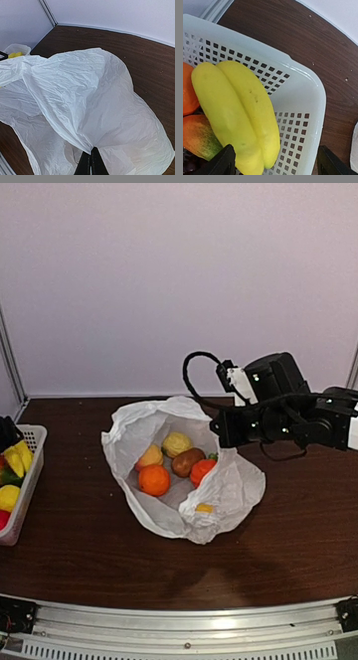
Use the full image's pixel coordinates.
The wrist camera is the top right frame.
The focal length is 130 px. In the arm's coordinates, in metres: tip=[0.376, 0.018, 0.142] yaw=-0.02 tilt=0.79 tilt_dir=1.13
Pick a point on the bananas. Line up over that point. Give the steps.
Bananas: pixel (237, 111)
Going straight down, the gripper lands at: (261, 144)
Error right in the image ≈ -0.027 m
Error up in the image ≈ 0.032 m
Image right, in the arm's axes = (cos(yaw), sin(yaw)) = (cos(-0.02), sin(-0.02)) = (1.000, -0.020)
Image up, in the arm's axes = (-sin(yaw), cos(yaw)) = (0.020, 1.000)
Move = error right × image right + error up × image up = -0.027 × (1.000, -0.020) + 0.032 × (0.020, 1.000) = (-0.026, 0.033) m
New position = tip + move = (0.376, 0.018) + (-0.026, 0.033) = (0.350, 0.051) m
Length of the move = √((-0.026)² + 0.033²) = 0.042 m
Lined up already (within 0.02 m)? 0.042 ≥ 0.02, so no
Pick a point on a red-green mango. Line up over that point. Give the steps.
Red-green mango: pixel (195, 137)
Going straight down, the gripper lands at: (261, 144)
Error right in the image ≈ -0.074 m
Error up in the image ≈ -0.001 m
Image right, in the arm's axes = (cos(yaw), sin(yaw)) = (cos(-0.02), sin(-0.02)) = (1.000, -0.020)
Image up, in the arm's axes = (-sin(yaw), cos(yaw)) = (0.020, 1.000)
Move = error right × image right + error up × image up = -0.074 × (1.000, -0.020) + (-0.001) × (0.020, 1.000) = (-0.074, 0.000) m
New position = tip + move = (0.376, 0.018) + (-0.074, 0.000) = (0.302, 0.018) m
Length of the move = √((-0.074)² + 0.000²) = 0.074 m
Lined up already (within 0.02 m)? 0.074 ≥ 0.02, so no
